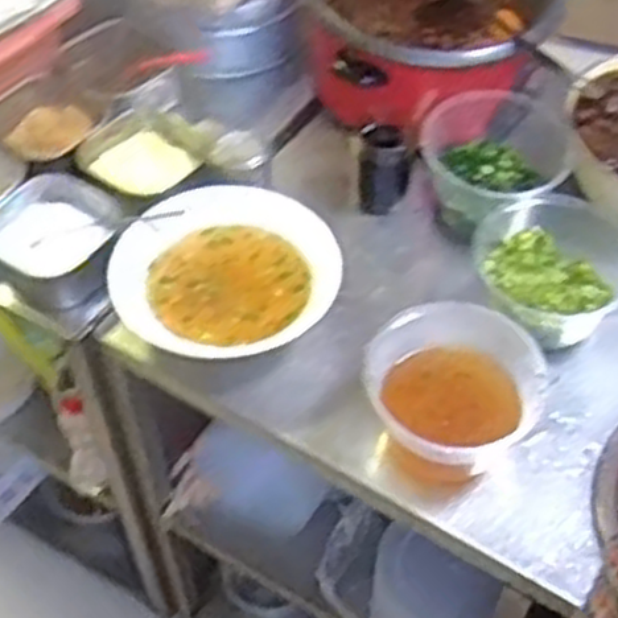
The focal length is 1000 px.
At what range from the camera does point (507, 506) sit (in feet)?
2.556

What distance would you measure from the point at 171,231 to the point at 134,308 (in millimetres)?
95

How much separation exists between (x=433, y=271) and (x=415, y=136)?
13.1 centimetres

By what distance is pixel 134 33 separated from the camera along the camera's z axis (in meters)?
1.089

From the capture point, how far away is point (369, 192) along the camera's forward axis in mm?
990

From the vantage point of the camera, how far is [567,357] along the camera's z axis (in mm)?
889

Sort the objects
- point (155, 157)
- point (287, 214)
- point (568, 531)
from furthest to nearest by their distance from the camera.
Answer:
point (155, 157)
point (287, 214)
point (568, 531)

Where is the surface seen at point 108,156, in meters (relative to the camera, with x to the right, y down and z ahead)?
(-0.195, -0.147, 1.034)

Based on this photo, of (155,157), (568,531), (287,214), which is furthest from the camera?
(155,157)

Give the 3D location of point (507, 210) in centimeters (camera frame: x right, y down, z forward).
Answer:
(18.2, -8.9, 91.6)

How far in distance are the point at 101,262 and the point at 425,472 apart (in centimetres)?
35.2

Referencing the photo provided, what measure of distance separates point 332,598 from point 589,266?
0.412 m

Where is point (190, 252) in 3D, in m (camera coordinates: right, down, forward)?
(-0.102, -0.047, 0.906)

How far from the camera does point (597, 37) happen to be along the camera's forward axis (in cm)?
234.0

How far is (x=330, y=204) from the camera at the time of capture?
100.0 cm

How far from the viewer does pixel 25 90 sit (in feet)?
3.352

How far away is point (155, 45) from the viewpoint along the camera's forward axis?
1095mm

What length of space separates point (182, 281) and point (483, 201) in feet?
0.919

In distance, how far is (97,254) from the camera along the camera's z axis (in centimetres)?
92.6

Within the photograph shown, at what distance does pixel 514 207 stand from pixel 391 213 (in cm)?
13.0

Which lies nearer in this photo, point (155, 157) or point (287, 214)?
point (287, 214)
